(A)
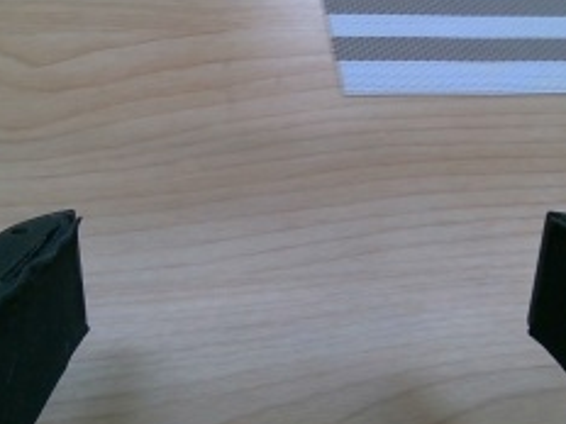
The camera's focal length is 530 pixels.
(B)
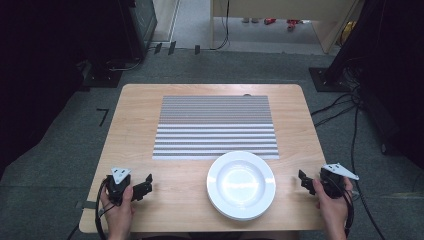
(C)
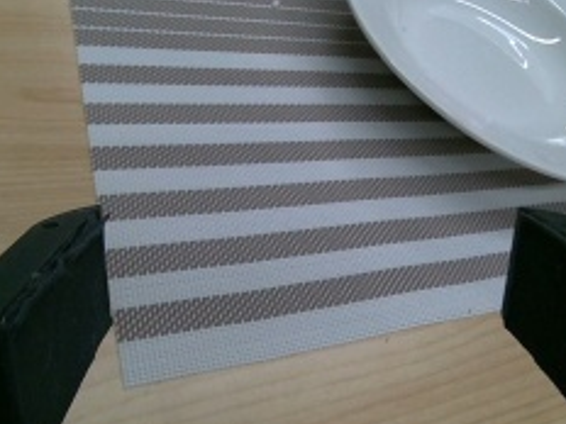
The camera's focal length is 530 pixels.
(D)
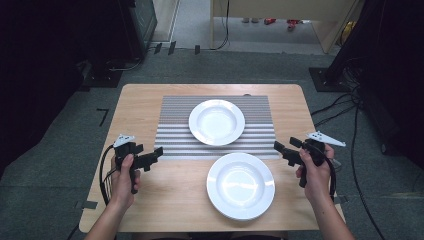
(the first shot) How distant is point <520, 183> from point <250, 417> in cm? roughly 9.9cm
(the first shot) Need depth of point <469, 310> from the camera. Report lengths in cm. Estimated at 13.2cm.
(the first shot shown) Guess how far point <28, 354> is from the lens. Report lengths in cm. Point <28, 354> sits about 7.1cm away.
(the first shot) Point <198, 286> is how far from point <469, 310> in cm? ~6.6cm
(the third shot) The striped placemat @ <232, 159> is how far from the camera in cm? Somewhere near 22.5cm.
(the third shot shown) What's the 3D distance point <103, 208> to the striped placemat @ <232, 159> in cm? Looks like 5.9cm.
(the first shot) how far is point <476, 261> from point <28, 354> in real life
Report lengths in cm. Estimated: 10.9cm.
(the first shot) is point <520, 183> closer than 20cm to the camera yes
